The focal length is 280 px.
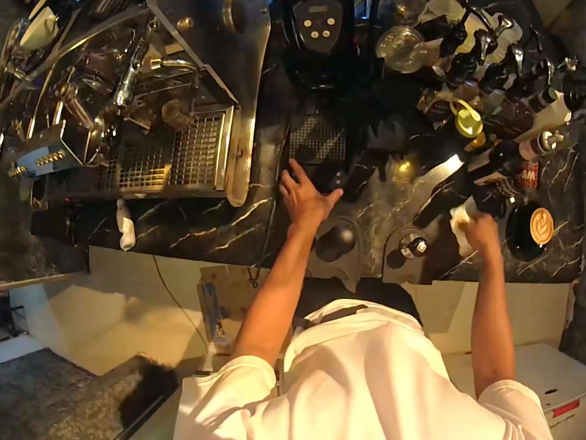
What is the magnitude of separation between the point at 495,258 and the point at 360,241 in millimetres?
311

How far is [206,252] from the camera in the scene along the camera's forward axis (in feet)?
2.263

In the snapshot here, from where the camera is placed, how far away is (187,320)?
166.6 centimetres

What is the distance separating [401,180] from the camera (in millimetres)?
619

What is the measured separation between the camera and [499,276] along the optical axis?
383mm

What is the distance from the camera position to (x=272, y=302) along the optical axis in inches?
17.50

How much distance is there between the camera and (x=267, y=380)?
1.099 feet

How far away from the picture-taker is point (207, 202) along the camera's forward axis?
0.690 m

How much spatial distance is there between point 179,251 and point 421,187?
651mm

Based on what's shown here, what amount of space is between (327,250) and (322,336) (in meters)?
0.215

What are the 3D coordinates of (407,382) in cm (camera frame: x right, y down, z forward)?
(12.8, 18.5, 25.3)

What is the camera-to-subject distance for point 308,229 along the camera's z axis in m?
0.511

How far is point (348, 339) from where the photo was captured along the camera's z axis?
410mm

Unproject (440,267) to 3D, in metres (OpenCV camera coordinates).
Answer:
(0.369, 0.117, 0.610)

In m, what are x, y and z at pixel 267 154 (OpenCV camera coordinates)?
(-0.065, -0.165, 0.678)

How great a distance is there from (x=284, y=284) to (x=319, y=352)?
128 millimetres

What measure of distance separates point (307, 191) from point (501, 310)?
444 millimetres

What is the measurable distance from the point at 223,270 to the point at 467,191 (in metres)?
1.376
